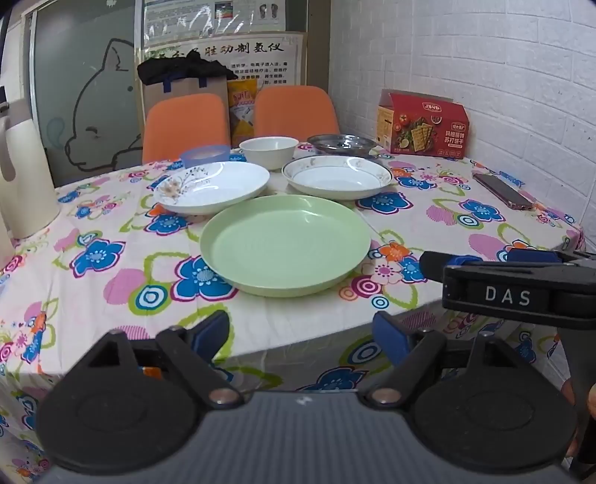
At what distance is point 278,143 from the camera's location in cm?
55.2

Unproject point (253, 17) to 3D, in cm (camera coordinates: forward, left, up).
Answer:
(109.5, 29.7, 124.4)

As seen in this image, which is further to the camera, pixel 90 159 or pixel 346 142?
pixel 90 159

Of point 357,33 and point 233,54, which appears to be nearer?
point 357,33

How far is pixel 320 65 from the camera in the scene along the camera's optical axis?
1364mm

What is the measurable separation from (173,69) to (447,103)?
1186mm

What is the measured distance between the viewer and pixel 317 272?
10.52 inches

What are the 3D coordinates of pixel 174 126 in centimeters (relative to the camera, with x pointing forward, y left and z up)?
(92.1, 52.3, 47.2)

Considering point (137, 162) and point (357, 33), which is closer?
point (357, 33)

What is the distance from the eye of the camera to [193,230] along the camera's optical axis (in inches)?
13.02

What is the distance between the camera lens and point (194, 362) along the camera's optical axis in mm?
73

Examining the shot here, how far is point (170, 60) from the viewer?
1017 millimetres

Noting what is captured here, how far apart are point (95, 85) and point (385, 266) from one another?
1.772m

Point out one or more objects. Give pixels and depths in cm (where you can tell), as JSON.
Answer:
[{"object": "metal dish", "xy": [342, 144]}, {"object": "pale green plate", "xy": [285, 246], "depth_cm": 30.5}, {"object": "translucent blue bowl", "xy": [205, 153]}, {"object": "white bowl", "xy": [269, 148]}]

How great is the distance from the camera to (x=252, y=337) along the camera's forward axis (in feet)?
0.665

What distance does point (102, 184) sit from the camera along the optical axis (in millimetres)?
498

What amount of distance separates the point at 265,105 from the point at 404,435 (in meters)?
1.172

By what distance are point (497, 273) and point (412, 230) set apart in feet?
0.827
